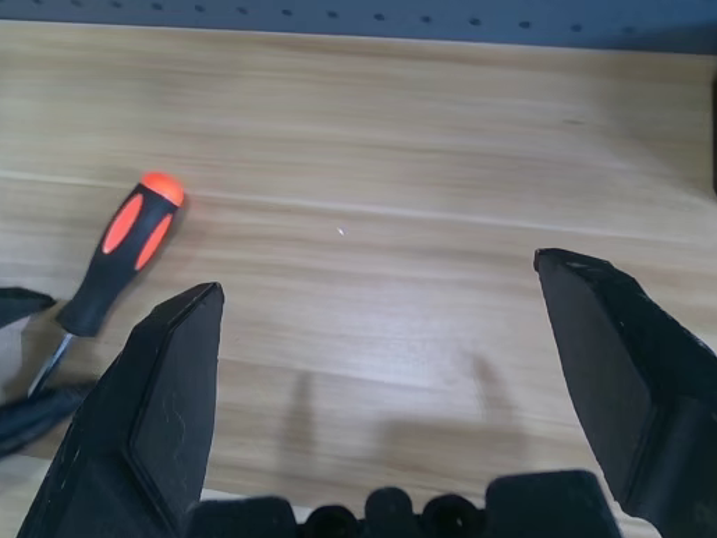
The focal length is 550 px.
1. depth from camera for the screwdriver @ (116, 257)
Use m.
0.25 metres or so.
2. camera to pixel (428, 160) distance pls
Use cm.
Approximately 28 centimetres.
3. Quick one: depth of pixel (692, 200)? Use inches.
Around 11 inches.
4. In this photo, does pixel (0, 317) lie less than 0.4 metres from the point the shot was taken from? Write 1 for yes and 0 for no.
1
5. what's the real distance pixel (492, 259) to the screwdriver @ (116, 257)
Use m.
Estimated: 0.18 metres.
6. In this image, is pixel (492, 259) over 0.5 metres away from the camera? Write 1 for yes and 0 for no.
0
